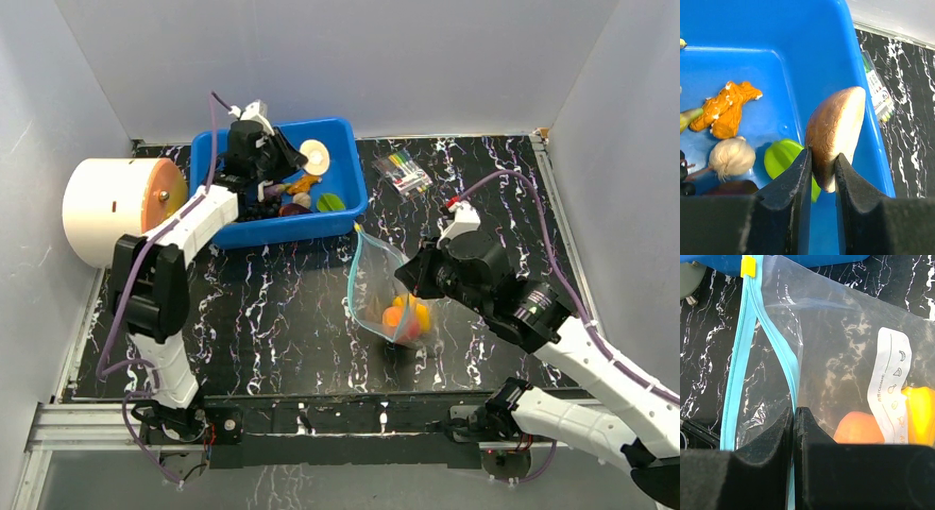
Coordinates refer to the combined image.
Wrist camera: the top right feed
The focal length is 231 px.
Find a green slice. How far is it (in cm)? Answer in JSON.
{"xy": [783, 157], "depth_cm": 28.1}
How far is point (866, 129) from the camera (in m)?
0.269
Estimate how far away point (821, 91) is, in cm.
31.0
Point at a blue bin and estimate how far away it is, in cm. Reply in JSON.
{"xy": [818, 42], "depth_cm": 29.7}
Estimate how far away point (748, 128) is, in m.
0.305
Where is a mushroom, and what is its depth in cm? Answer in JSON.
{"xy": [835, 127], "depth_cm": 12.9}
